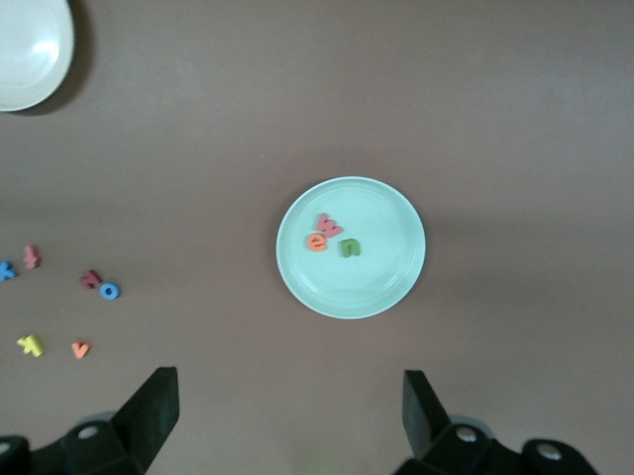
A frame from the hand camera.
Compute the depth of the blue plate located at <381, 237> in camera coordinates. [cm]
Measured from the camera, the blue plate located at <381, 237> is 52.6 cm away.
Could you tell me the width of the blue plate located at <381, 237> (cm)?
Width-wise, the blue plate located at <381, 237> comes in at 19.8 cm.
